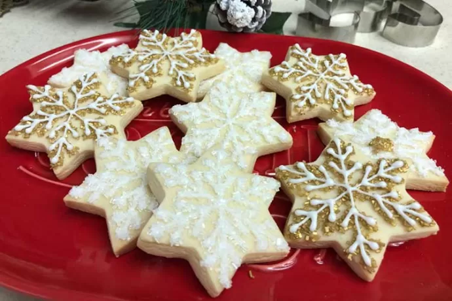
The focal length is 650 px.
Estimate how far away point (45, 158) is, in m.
0.397
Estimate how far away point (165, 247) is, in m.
0.331
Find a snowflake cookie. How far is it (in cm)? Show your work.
Position in the image: (352, 206)
Endpoints: (277, 177), (434, 233)
Apparent size = √((434 - 277)² + (233 - 177)²) = 167 px
Physical size ≈ 9.1 cm
Distance = focal length × physical size / apparent size = 650 × 9.1 / 167 = 35.4 cm
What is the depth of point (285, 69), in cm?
42.9
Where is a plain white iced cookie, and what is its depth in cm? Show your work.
Position in the image: (212, 218)
Endpoints: (148, 180), (285, 254)
Apparent size = √((285 - 148)² + (254 - 180)²) = 156 px
Physical size ≈ 8.2 cm
Distance = focal length × physical size / apparent size = 650 × 8.2 / 156 = 34.2 cm
